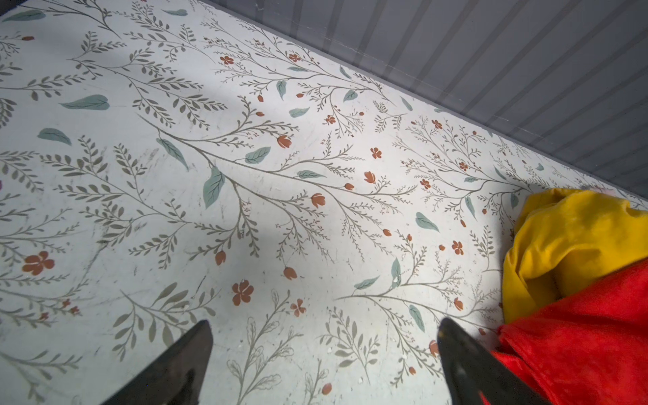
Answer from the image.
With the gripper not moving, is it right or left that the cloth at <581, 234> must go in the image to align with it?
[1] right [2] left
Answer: 2
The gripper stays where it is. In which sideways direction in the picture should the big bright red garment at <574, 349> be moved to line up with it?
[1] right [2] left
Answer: 2
